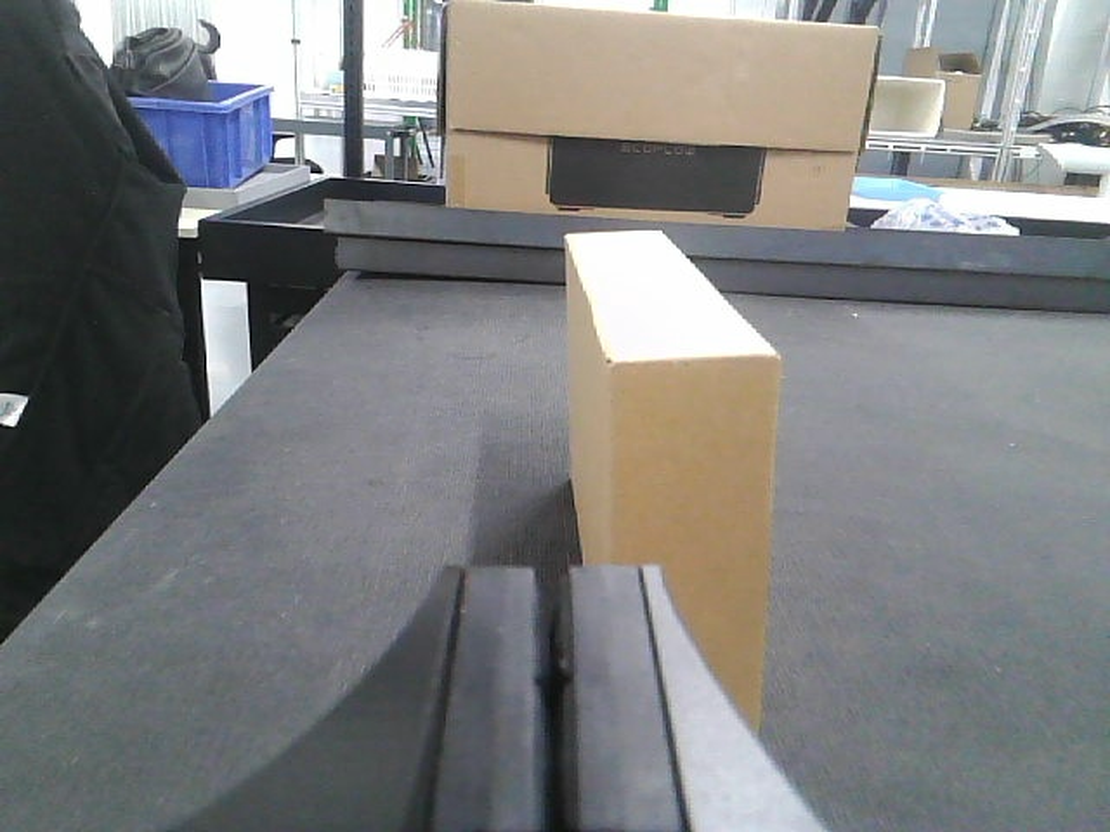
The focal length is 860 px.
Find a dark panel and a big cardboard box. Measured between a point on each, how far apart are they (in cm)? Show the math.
Dark panel: at (654, 177), depth ≈ 93.3 cm
Big cardboard box: at (659, 80), depth ≈ 89.2 cm
Offset across the image ≈ 9.0 cm
Depth offset = 93.3 - 89.2 = 4.1 cm
Straight-line distance = sqrt(offset across the image^2 + depth offset^2) = sqrt(9.0^2 + 4.1^2) = 9.9 cm
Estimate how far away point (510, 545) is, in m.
0.435
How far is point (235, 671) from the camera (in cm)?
33.9
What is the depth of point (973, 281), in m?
0.952
